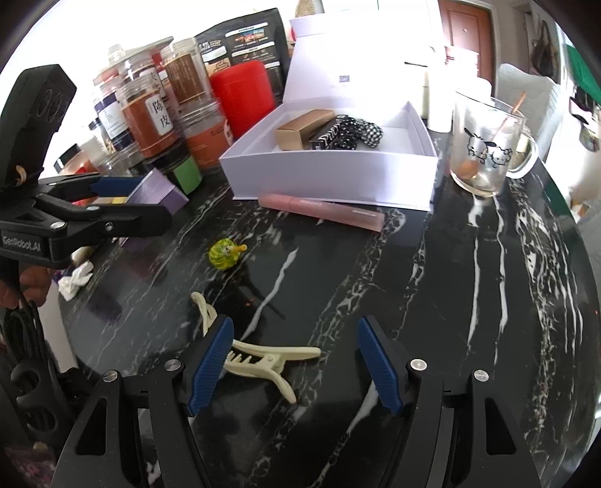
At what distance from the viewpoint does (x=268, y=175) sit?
230 mm

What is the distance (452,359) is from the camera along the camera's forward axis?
0.374 feet

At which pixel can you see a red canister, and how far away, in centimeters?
(244,94), 29.4 centimeters

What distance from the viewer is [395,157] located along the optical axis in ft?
0.56

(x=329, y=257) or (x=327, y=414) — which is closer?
(x=327, y=414)

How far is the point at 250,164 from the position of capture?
8.84 inches

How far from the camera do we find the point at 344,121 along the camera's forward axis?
0.966 ft

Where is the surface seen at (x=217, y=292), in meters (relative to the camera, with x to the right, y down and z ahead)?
(-0.067, 0.031, 0.188)

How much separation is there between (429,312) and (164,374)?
0.16m

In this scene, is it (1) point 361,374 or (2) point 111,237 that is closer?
(2) point 111,237

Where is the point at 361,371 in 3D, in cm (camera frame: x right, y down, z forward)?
(4.1, 7.1, 12.7)

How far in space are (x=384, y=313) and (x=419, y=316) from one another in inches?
1.00

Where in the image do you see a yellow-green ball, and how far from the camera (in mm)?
(224,255), 183 mm

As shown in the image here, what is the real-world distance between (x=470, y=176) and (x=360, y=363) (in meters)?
0.23

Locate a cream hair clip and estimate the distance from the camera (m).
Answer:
(263, 360), 0.124 m

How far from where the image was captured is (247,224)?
0.24m

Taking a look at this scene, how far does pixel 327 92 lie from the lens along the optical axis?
0.32 m

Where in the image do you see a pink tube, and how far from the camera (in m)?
(323,212), 0.210 m

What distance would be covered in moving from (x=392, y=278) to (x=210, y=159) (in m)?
0.30

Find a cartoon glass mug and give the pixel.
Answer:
(485, 150)

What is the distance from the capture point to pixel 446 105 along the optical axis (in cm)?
27.0
